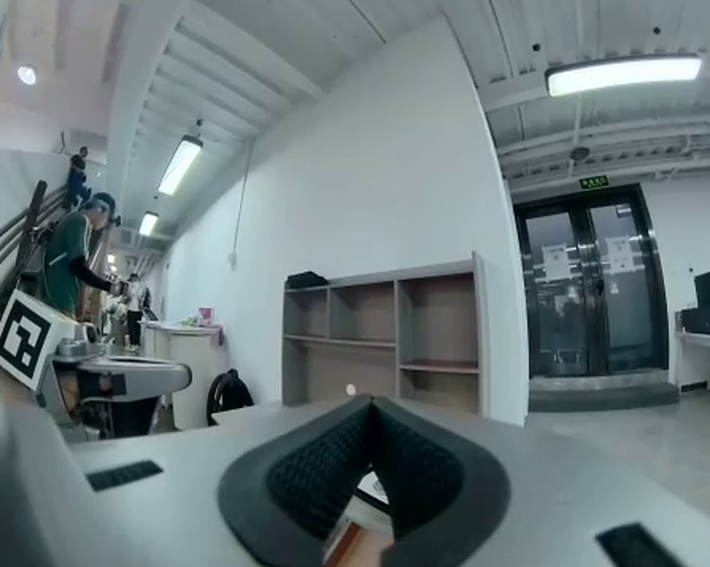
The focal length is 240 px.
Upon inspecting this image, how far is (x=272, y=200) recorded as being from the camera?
5.168ft

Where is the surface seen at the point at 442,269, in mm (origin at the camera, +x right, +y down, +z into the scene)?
(298, -48, 774)

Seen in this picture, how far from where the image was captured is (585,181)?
1.718 m

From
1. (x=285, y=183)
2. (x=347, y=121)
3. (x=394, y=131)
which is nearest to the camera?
(x=394, y=131)

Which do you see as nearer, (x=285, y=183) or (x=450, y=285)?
(x=450, y=285)

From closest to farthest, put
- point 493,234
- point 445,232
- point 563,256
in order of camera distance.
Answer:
point 493,234
point 445,232
point 563,256

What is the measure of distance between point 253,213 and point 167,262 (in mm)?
3419

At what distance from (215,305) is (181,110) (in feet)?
5.885

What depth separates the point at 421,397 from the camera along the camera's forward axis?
78.6 cm

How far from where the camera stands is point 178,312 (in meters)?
2.915

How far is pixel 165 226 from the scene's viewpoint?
12.476ft

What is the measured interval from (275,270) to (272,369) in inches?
23.19

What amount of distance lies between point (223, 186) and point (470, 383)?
111.92 inches

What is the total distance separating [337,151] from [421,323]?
1022mm

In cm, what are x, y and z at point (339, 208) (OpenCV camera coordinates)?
(-8.1, -36.9, 114.1)

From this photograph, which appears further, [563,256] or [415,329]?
[563,256]

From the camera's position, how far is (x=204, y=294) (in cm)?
222.5

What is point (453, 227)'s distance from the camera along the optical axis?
0.779 m

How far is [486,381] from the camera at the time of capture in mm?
590

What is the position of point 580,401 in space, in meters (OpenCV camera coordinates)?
(2.561, 1.413, 1.903)

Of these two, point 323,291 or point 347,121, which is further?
point 347,121

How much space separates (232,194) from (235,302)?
111.1 cm

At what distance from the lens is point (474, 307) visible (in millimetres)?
715
